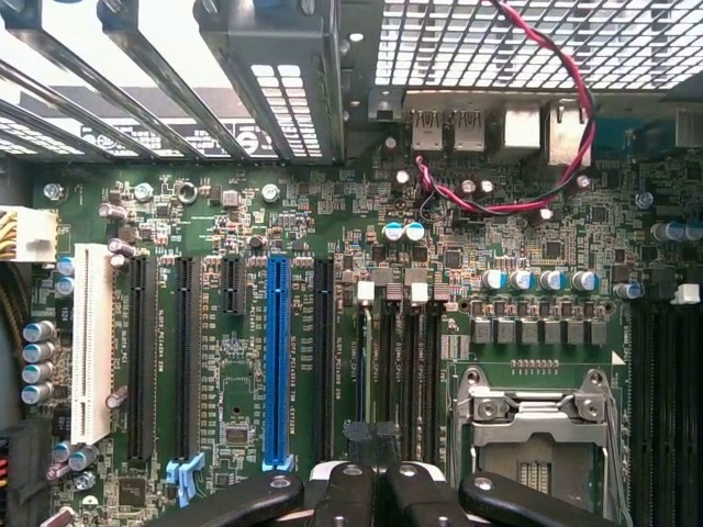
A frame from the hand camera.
farther from camera: the spot at [216, 164] or the spot at [238, 74]?
That would be the spot at [216, 164].

please estimate depth for the processor socket seen at [532, 423]
Somewhere near 18.8 cm.

If you measured from the camera, would the spot at [48, 112] or the spot at [78, 83] be closer?
The spot at [78, 83] is closer.

If I drew a straight line from the spot at [238, 74] to the processor socket seen at [532, 423], how long would it be?
It comes to 17.8 cm.

Say the depth of the spot at [304, 96].
That's 12.0 cm.

